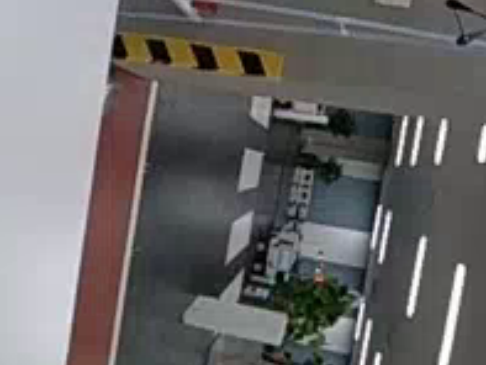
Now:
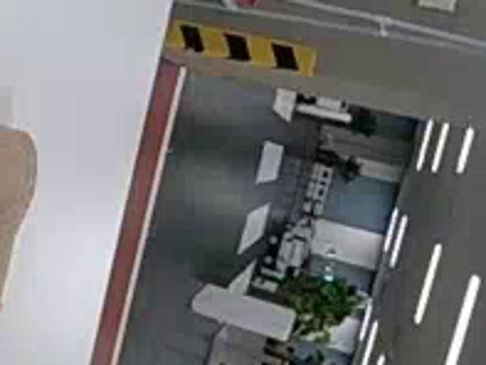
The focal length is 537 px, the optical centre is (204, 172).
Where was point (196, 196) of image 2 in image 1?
[177, 208]
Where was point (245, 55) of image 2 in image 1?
[213, 64]
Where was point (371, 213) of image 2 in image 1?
[355, 212]
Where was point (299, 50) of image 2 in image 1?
[266, 56]
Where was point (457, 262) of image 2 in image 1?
[442, 253]
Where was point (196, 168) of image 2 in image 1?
[175, 181]
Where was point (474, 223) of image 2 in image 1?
[456, 212]
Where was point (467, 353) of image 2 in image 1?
[460, 342]
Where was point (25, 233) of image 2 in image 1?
out of view
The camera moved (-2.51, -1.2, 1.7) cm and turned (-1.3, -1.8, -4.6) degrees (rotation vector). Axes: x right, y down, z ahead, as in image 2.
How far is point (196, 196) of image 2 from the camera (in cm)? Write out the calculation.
In image 1: (177, 208)
Lens distortion: small
Corrected for the turn = (177, 208) rotated by (1.3, 1.8, 4.6) degrees = (192, 194)
Disparity in x = 192 - 196 = -4 px, too small to triangulate
Depth: about 415.9 cm
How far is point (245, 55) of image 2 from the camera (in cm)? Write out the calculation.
In image 1: (213, 64)
Lens distortion: small
Corrected for the turn = (213, 64) rotated by (1.3, 1.8, 4.6) degrees = (239, 53)
Disparity in x = 239 - 245 = -6 px, too small to triangulate
Depth: about 206.4 cm
